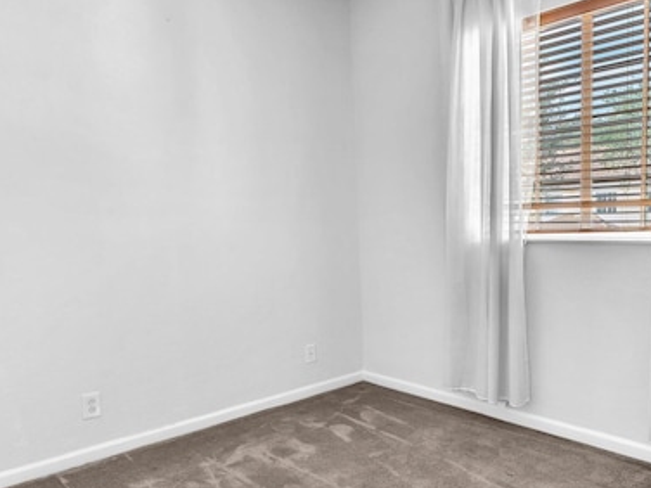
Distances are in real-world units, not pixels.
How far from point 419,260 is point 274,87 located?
1396mm

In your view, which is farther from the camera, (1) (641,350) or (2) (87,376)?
(2) (87,376)

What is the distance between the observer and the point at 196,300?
123 inches

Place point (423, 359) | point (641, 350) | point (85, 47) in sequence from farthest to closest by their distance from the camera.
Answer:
point (423, 359)
point (85, 47)
point (641, 350)

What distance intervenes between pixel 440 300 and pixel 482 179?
86 centimetres

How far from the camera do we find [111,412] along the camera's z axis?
292cm

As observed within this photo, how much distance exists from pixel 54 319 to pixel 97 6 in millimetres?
1492

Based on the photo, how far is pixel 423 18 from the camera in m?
3.12

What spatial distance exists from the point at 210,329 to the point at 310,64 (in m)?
1.73

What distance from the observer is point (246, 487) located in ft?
8.03

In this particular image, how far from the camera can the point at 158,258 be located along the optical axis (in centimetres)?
301

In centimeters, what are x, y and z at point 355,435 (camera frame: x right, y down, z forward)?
(18, 95, 289)

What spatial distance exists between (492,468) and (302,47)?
2.61 metres

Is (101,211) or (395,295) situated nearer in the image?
(101,211)

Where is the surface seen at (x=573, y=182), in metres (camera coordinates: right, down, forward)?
(1.19, -0.29, 2.43)

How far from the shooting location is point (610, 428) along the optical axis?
242cm

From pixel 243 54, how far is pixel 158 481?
2208 mm

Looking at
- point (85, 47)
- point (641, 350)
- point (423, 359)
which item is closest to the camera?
point (641, 350)

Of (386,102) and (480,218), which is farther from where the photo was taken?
(386,102)

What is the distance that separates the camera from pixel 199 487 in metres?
2.49

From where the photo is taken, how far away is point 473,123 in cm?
275

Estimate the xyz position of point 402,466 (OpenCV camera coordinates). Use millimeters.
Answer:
(357, 965, 2491)

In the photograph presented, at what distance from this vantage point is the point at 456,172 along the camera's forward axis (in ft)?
9.37
